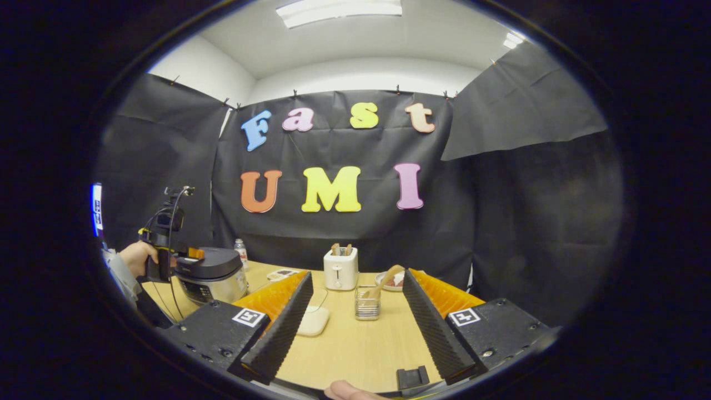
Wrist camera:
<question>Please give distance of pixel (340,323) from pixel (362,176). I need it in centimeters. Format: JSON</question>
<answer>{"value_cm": 90.2}</answer>
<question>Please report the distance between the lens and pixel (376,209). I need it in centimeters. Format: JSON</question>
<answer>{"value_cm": 104.5}</answer>
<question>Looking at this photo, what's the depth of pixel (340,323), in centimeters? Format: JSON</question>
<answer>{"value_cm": 41.7}</answer>
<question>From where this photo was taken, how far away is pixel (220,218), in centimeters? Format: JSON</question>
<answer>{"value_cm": 102.4}</answer>
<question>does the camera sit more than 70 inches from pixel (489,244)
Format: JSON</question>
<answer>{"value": false}</answer>
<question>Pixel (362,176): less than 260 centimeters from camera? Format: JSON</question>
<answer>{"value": true}</answer>
